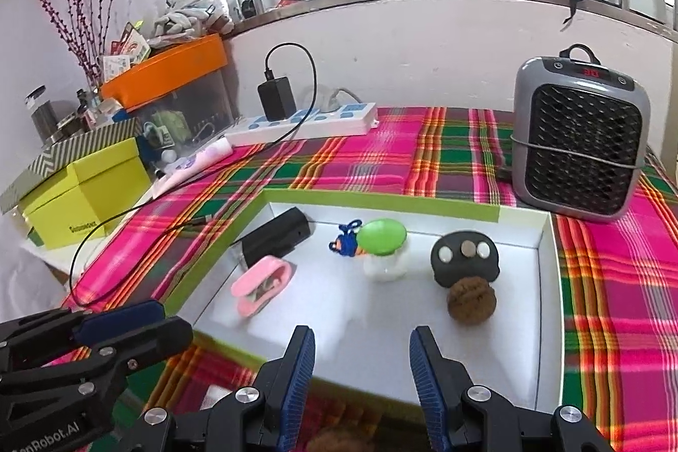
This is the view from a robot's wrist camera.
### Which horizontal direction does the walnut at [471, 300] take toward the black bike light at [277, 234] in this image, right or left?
left

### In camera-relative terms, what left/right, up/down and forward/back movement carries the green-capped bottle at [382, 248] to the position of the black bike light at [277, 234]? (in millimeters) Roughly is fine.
left: 77 mm, then up: 12 mm, then forward: 38 mm

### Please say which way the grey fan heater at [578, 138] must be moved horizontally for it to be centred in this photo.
left

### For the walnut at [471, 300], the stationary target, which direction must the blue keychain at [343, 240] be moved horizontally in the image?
right

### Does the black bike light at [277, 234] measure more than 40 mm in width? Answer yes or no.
no

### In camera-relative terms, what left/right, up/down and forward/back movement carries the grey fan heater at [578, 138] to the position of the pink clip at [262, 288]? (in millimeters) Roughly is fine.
left: 229 mm, then down: 110 mm, then forward: 32 mm

